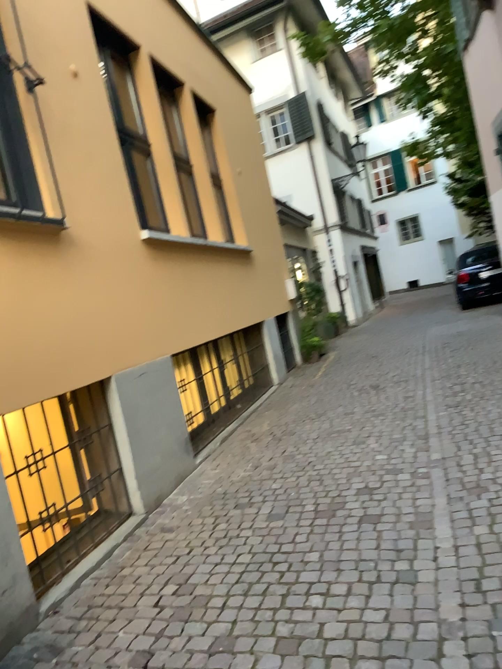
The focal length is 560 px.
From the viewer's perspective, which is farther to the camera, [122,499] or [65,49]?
[65,49]

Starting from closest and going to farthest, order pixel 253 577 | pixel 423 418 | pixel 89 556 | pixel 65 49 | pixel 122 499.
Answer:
pixel 253 577 < pixel 89 556 < pixel 122 499 < pixel 65 49 < pixel 423 418

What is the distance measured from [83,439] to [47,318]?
0.93 meters

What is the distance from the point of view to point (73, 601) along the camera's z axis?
2.92 metres

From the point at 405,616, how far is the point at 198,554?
4.28 feet

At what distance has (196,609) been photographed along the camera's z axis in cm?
260

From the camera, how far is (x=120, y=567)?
3209 millimetres

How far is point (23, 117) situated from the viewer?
3555 millimetres

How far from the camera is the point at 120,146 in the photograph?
4848 millimetres

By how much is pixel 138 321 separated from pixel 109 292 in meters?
0.43

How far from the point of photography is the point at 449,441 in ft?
13.7

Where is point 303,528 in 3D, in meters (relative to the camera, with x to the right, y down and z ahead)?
(0.31, 1.16, 3.24)

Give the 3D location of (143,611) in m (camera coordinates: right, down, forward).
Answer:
(-0.51, 1.36, 2.68)

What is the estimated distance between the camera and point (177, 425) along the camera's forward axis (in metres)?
4.85

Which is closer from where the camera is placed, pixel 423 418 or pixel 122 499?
pixel 122 499

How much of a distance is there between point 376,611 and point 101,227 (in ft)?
10.5

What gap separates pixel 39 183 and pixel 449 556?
3.20 meters

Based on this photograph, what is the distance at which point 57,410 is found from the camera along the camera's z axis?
3680 millimetres

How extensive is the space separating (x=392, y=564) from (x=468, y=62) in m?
2.19

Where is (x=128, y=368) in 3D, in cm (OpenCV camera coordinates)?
(-91, 31, 421)

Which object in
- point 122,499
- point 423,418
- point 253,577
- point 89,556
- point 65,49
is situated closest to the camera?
point 253,577

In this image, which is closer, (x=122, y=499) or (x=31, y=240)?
(x=31, y=240)

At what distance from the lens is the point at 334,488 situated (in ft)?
12.3
